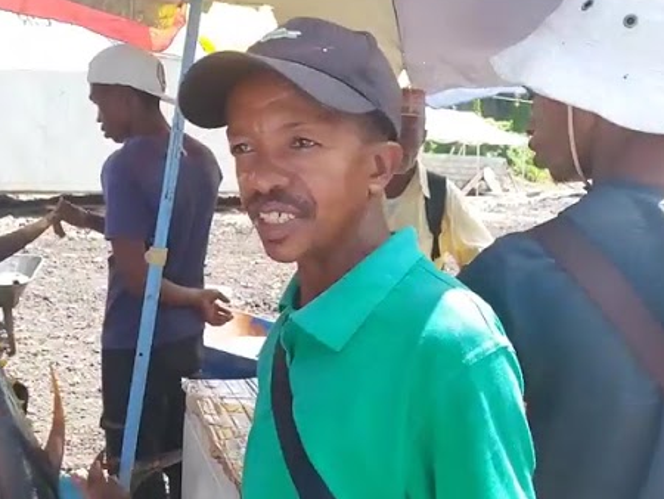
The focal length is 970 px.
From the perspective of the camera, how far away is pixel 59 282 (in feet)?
30.9

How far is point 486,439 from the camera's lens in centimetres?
108

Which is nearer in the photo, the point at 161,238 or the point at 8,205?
the point at 161,238

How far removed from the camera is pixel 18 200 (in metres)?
12.6

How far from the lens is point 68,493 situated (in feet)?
6.07

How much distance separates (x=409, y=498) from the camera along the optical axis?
1.14m

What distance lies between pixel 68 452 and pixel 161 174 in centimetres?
269

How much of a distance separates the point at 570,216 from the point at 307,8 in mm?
1213

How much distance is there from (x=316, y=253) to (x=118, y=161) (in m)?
1.85

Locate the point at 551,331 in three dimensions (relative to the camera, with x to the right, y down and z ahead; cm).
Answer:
(33, 12, 145)

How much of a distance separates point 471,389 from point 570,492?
20.1 inches

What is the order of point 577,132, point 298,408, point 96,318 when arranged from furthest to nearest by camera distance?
point 96,318, point 577,132, point 298,408

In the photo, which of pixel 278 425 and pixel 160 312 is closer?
pixel 278 425

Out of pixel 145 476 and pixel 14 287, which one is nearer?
pixel 145 476

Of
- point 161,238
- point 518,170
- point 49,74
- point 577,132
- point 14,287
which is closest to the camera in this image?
point 577,132

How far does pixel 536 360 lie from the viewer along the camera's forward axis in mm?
1472

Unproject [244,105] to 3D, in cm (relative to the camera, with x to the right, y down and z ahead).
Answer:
(-12, -20, 134)

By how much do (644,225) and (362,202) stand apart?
451 millimetres

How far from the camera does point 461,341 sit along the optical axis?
43.9 inches

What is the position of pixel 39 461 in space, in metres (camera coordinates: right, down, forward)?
(-0.58, 0.42, 1.92)

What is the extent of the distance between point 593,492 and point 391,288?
520mm

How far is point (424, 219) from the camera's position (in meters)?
3.36

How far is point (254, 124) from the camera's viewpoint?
131 centimetres
